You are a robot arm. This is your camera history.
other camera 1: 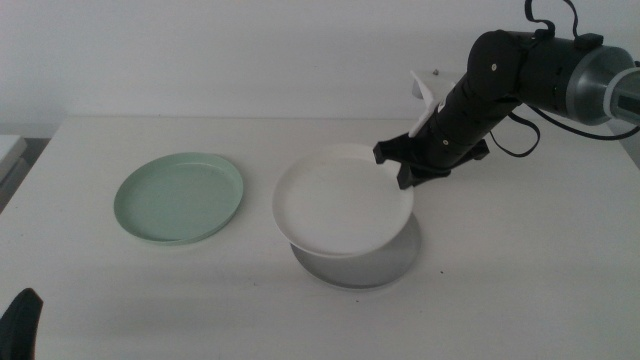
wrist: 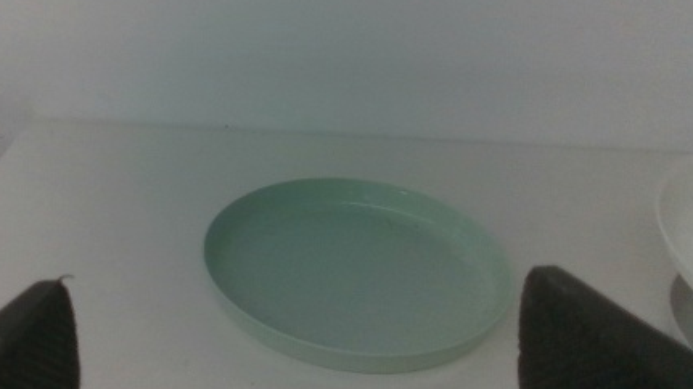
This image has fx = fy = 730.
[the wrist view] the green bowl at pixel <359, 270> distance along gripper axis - 306mm
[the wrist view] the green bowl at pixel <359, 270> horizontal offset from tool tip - right by 51mm
